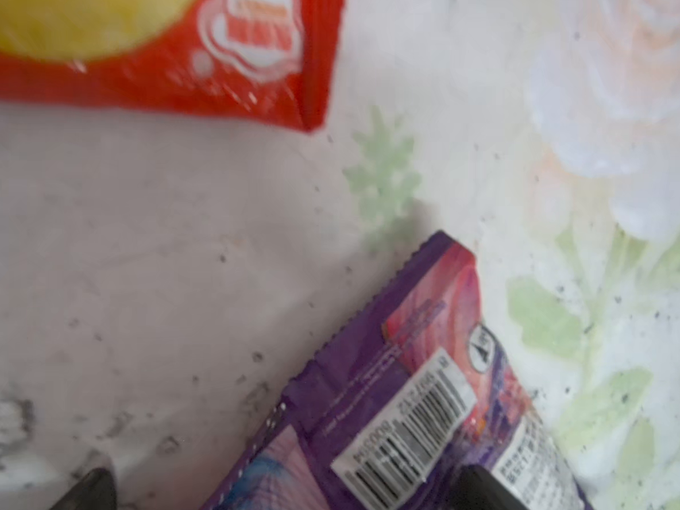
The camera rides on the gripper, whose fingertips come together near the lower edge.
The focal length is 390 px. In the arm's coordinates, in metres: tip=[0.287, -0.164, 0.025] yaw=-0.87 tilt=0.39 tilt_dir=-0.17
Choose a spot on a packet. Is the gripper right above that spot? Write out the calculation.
Packet: at (408, 447)
Where the gripper would land: (285, 495)
Gap right in the picture ≈ 0.026 m
Gap up in the picture ≈ 0.014 m
Picture right, in the arm's axes = (cos(yaw), sin(yaw)) = (cos(-0.87), sin(-0.87)) = (0.645, -0.764)
Picture up, in the arm's axes = (-sin(yaw), cos(yaw)) = (0.764, 0.645)
Move = gap right * picture right + gap up * picture up = 0.026 * (0.645, -0.764) + 0.014 * (0.764, 0.645) = (0.027, -0.011) m
Target = tip + move = (0.287, -0.164) + (0.027, -0.011) = (0.314, -0.175) m
Length of the move = sqrt(0.027^2 + (-0.011)^2) = 0.029 m
Lined up (within 0.02 m)? 0.029 >= 0.02, so no
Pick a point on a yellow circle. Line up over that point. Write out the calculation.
Yellow circle: at (50, 29)
Where the gripper would land: (285, 495)
Gap right in the picture ≈ -0.040 m
Gap up in the picture ≈ 0.091 m
Picture right, in the arm's axes = (cos(yaw), sin(yaw)) = (cos(-0.87), sin(-0.87)) = (0.645, -0.764)
Picture up, in the arm's axes = (-sin(yaw), cos(yaw)) = (0.764, 0.645)
Move = gap right * picture right + gap up * picture up = -0.040 * (0.645, -0.764) + 0.091 * (0.764, 0.645) = (0.044, 0.089) m
Target = tip + move = (0.287, -0.164) + (0.044, 0.089) = (0.331, -0.075) m
Length of the move = sqrt(0.044^2 + 0.089^2) = 0.099 m
Lined up to begin with (within 0.02 m)? 0.099 >= 0.02, so no
